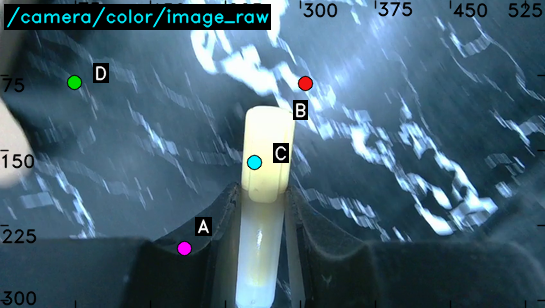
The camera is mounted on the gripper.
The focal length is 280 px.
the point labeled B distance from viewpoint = 15 cm
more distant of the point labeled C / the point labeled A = The point labeled C
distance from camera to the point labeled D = 15 cm
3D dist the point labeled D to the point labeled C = 11 cm
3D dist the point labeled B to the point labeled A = 12 cm
